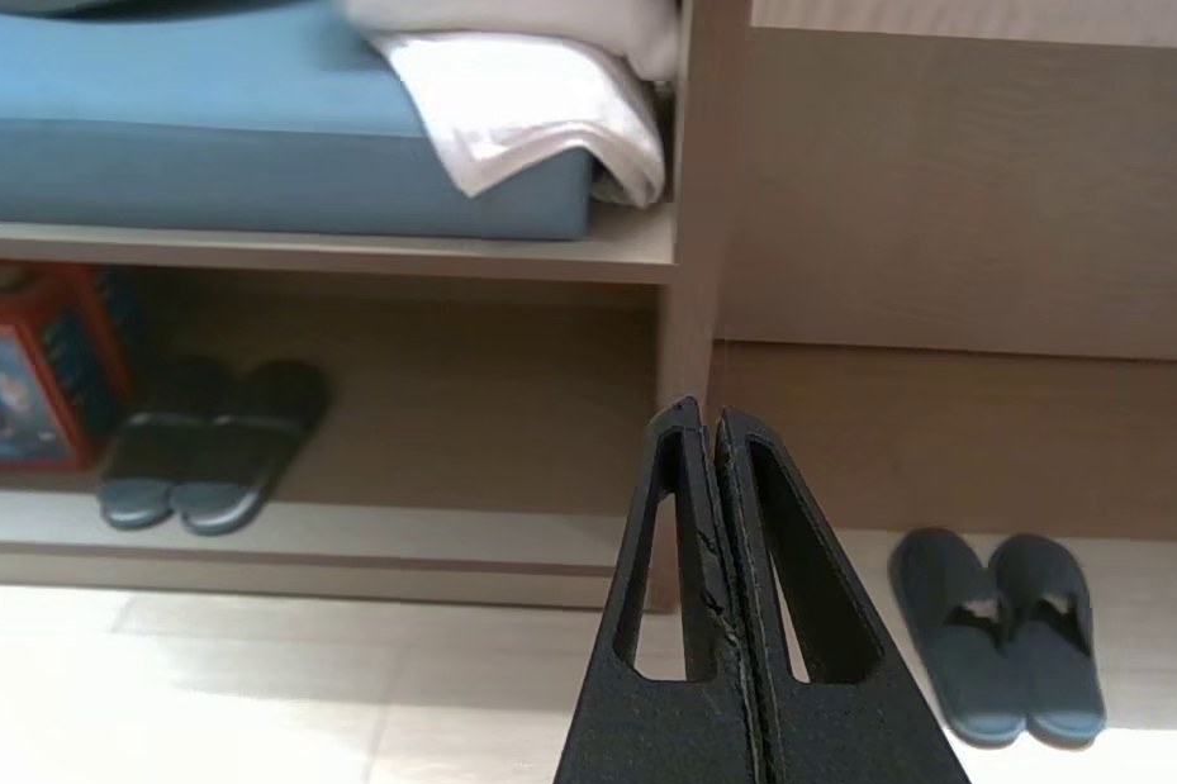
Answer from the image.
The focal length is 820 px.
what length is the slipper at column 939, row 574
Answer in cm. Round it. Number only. 26
